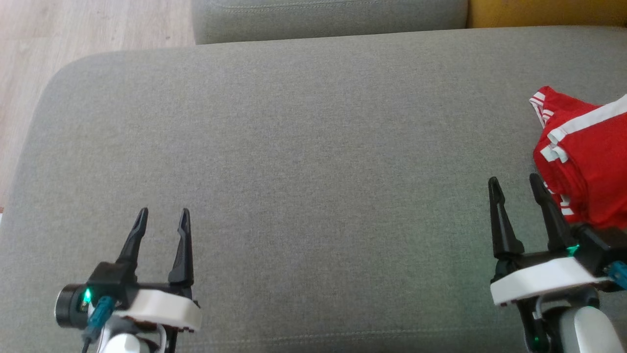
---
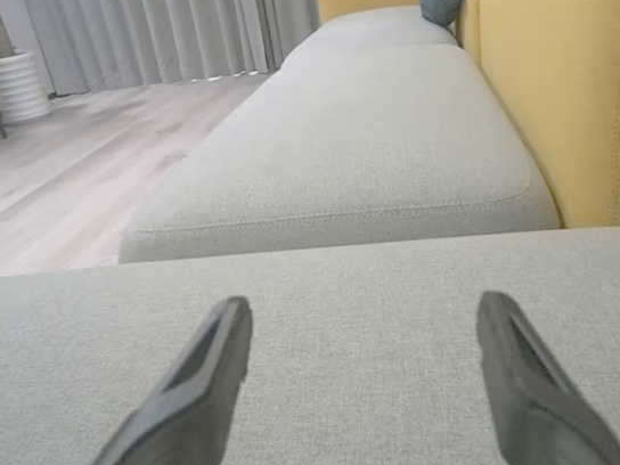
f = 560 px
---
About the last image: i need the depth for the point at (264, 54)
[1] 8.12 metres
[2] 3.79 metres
2
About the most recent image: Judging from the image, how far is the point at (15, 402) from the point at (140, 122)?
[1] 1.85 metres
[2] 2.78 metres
2
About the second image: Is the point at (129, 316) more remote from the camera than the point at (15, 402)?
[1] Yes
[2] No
1
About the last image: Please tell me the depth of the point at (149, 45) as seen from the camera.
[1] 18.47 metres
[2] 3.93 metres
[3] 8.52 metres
2
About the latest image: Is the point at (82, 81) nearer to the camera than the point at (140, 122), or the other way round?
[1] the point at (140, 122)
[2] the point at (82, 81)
1
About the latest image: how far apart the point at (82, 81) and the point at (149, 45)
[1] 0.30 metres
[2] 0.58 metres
2
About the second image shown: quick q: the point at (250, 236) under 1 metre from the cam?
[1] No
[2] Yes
2
